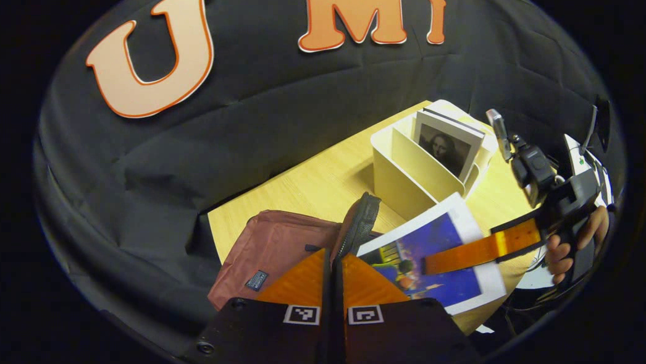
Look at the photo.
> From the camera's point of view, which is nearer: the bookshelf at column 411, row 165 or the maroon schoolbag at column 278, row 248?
the maroon schoolbag
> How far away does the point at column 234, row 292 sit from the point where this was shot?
284 millimetres
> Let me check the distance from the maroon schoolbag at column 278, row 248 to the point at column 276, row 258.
23 millimetres
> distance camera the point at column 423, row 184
460 millimetres
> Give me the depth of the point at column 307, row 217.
398 millimetres
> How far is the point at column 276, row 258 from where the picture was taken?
344 millimetres
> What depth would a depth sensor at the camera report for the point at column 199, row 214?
563 millimetres
